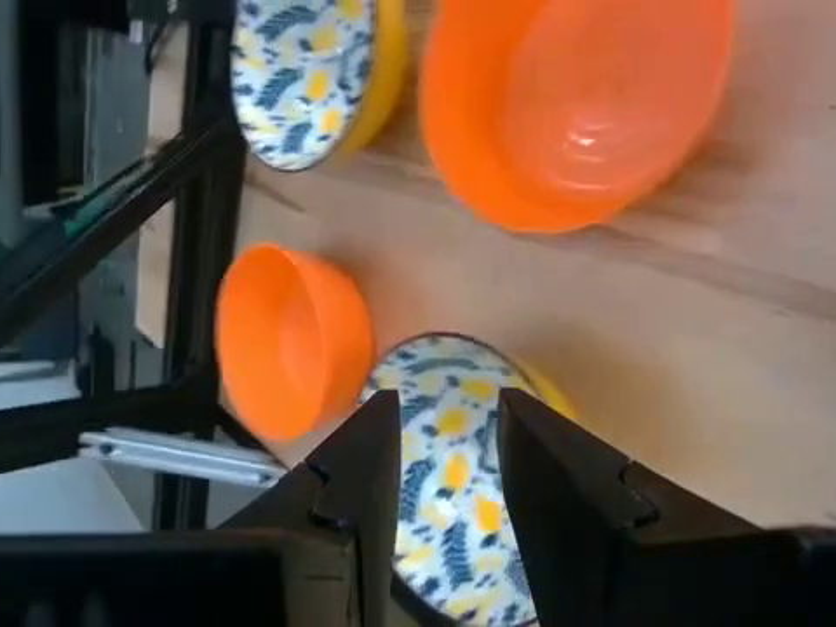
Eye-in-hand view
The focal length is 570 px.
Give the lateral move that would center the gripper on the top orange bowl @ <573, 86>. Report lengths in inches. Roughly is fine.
Right: 2 in
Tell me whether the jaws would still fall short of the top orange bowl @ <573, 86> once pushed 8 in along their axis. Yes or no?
No
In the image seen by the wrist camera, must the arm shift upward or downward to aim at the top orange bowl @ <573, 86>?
Up
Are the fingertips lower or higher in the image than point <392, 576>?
Higher
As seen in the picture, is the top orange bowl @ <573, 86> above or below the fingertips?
Above
